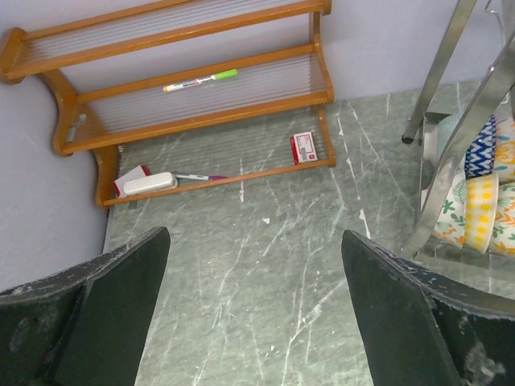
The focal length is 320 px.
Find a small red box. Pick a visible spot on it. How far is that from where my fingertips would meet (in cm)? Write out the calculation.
Where the fingertips would meet: pixel (259, 234), depth ≈ 14.9 cm
Small red box: pixel (303, 148), depth ≈ 64.1 cm
Forward = object depth - fingertip depth = 64.1 - 14.9 = 49.2 cm
Right of the fingertips ≈ 9.5 cm
Down from the fingertips ≈ -11.4 cm
Straight-line distance = √(forward² + right² + down²) = √(49.2² + 9.5² + (-11.4)²) = 51.4 cm
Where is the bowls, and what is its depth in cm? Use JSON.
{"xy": [481, 211], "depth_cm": 42.3}
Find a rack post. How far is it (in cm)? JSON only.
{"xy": [451, 153], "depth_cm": 34.1}
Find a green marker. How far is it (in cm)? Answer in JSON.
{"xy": [201, 80], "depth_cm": 58.9}
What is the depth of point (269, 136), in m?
0.698
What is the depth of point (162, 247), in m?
0.139
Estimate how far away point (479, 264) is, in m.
0.518
